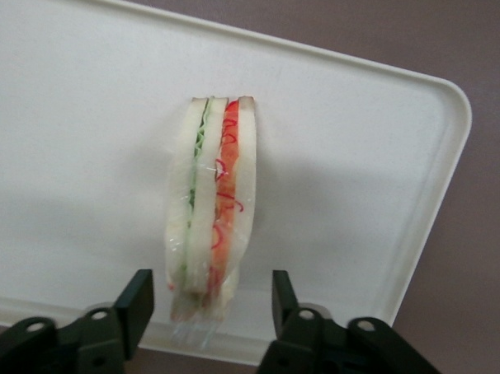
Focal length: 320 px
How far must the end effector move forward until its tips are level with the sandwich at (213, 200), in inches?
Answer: 0.9 inches.
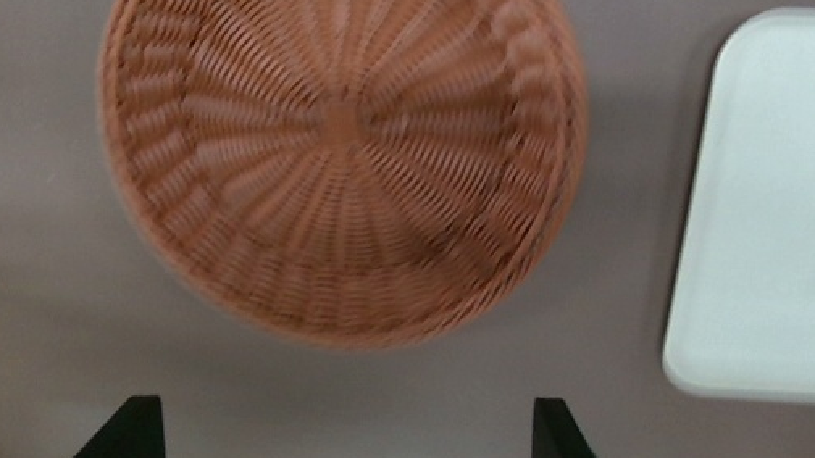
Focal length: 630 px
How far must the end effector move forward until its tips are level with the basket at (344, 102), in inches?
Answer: 10.2 inches.
